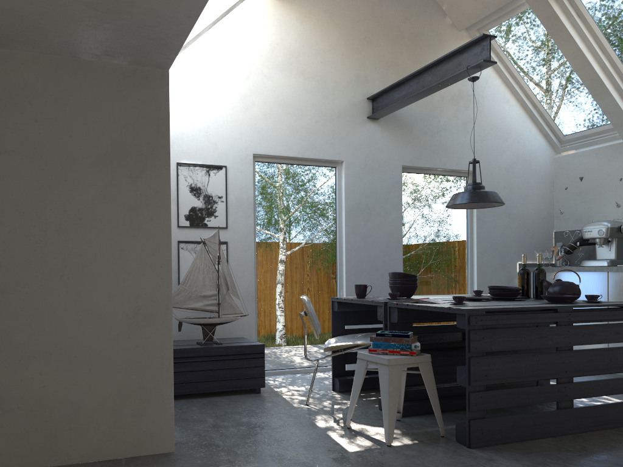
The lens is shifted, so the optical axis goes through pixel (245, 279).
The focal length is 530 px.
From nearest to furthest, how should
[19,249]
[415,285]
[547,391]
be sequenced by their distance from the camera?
1. [19,249]
2. [547,391]
3. [415,285]

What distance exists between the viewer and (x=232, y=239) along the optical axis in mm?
4969

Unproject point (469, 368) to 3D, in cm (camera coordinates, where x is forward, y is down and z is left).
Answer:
(301, 51, -126)

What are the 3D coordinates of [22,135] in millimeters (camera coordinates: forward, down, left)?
(2697, -725, 1122)

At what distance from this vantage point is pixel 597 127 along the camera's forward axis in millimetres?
5825

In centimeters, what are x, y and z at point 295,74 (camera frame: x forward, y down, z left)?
(518, -199, -50)

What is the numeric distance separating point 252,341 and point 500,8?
426 centimetres

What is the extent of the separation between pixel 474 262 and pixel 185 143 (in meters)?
3.48

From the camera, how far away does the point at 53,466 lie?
275 centimetres

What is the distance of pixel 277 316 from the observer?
17.2 ft

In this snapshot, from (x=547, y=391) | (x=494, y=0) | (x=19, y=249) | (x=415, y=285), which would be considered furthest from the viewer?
(x=494, y=0)

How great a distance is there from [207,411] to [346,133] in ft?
10.4

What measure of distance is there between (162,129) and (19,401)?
1.62 metres

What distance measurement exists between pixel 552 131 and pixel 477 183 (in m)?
2.95

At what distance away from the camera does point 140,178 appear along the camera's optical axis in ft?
9.51

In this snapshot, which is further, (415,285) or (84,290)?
(415,285)

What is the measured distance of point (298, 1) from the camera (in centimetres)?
518

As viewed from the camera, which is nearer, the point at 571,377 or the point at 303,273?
the point at 571,377

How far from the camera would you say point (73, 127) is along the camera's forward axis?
9.13ft

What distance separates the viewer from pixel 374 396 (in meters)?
4.30

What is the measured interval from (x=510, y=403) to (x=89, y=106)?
2.88m

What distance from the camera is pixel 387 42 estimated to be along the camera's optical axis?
5.53 m
